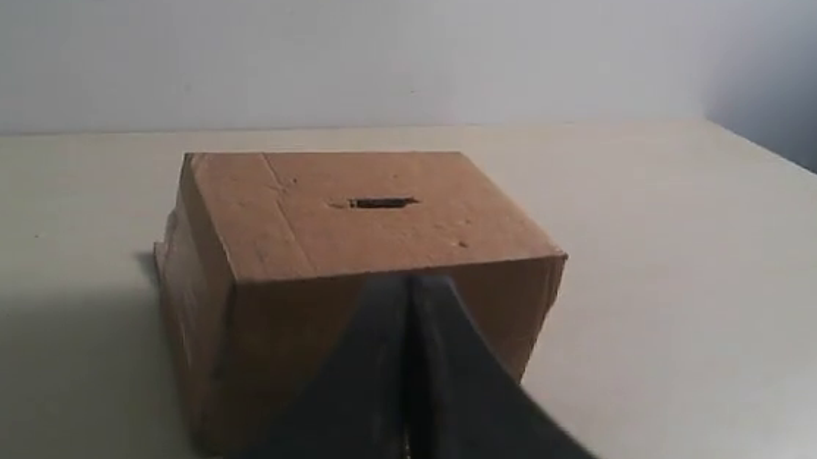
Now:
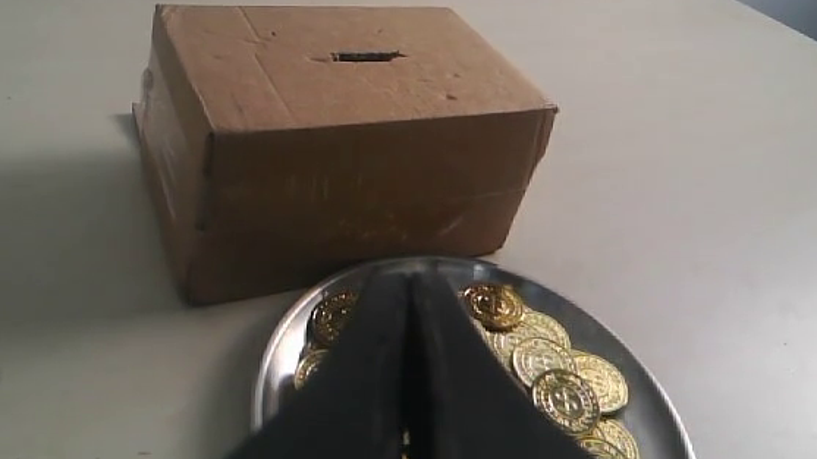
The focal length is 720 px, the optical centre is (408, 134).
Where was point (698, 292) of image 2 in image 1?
[715, 445]
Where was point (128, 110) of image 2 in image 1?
[149, 249]
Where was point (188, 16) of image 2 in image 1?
[215, 164]
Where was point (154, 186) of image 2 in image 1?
[172, 329]
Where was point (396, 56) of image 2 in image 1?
[410, 202]
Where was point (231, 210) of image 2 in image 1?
[247, 358]
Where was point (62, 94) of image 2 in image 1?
[87, 232]
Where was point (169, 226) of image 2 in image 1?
[185, 371]
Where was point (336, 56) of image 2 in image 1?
[353, 202]
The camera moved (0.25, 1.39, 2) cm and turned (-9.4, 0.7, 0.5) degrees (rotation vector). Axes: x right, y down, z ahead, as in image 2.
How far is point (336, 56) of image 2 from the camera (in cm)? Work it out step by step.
Same point in image 1: (353, 202)
Lens distortion: small
Without the rotation = (353, 202) rotated by (9.4, -0.7, -0.5) degrees = (344, 84)
Disparity in y = 84 - 56 = 28 px
Pixels from centre = 84 - 134 = -50 px
Depth = (focal length × move down - pixels from centre × move ahead) / disparity = (720 × 1.39 - (-50) × 2) / 28 = (1000.8 - (-100)) / 28 = 1100.8 / 28 = 39.3 cm
